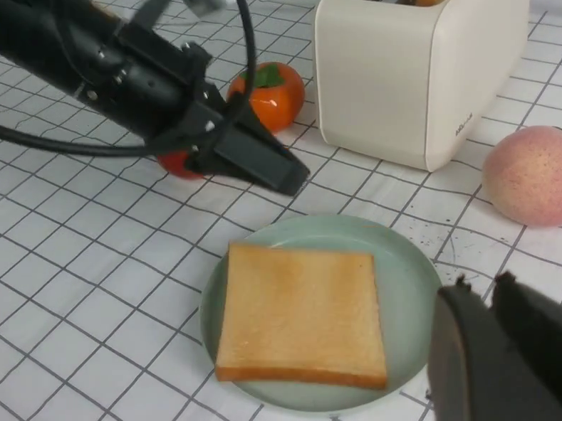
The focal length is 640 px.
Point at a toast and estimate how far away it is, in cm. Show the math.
Position in the image: (301, 333)
Edges: (224, 311), (379, 319)
Size in pixels = sqrt((379 - 224)^2 + (319 - 311)^2) = 155 px
Physical size ≈ 11.2 cm
Depth = focal length * physical size / size in pixels = 640 * 11.2 / 155 = 46.2 cm
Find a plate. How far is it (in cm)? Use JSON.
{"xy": [409, 283], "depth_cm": 50.5}
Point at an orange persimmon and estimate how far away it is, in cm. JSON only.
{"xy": [279, 94], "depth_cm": 66.8}
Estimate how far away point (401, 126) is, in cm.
56.5
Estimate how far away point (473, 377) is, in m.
0.083
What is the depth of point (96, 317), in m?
0.549
